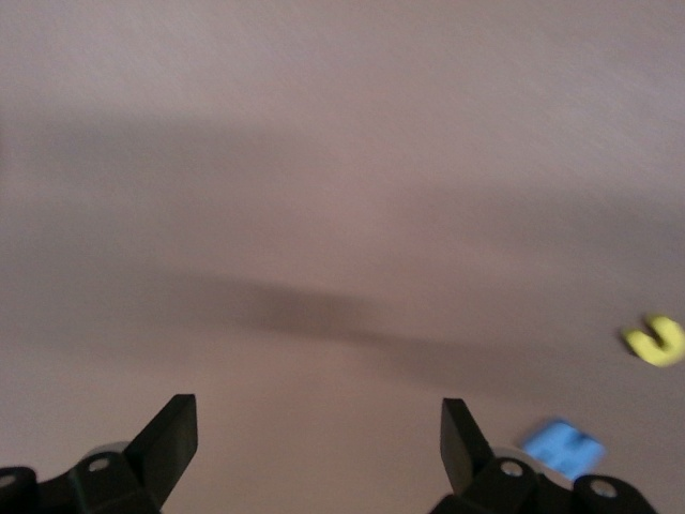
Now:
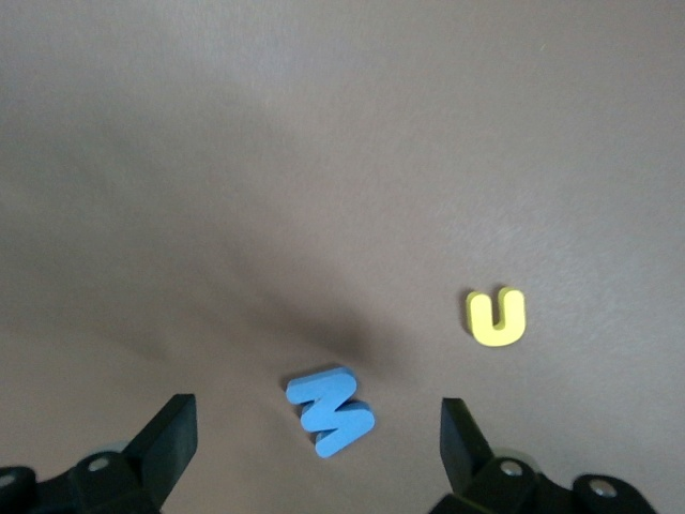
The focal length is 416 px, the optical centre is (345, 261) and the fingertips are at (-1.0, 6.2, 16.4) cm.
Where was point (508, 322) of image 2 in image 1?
[671, 346]
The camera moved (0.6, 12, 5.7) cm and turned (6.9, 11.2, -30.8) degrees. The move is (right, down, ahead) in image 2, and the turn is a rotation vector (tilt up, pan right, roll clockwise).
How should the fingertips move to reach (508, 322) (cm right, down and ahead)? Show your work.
Same point in image 1: (671, 346)
Lens distortion: small
Without the rotation = (671, 346) rotated by (-6.9, -11.2, 30.8) degrees = (479, 513)
Disparity in y = 513 - 322 = 191 px
Pixels from centre = 513 - 261 = 252 px
Depth = (focal length * move down - pixels from centre * move ahead) / disparity = (416 * 12 - 252 * 5.7) / 191 = (4992 - 1436.4) / 191 = 3555.6 / 191 = 18.6 cm
Right of the camera = (x - centre x) * depth / focal length = (508 - 345) * 18.6 / 416 = 7.3 cm
Down from the camera = (y - centre y) * depth / focal length = (322 - 261) * 18.6 / 416 = 2.7 cm
Offset = (right, down, depth) - fingertips = (7.3, 2.7, 18.6) - (-1.0, 6.2, 16.4) = (8.3, -3.5, 2.2) cm
Would the fingertips close on that exact spot? no
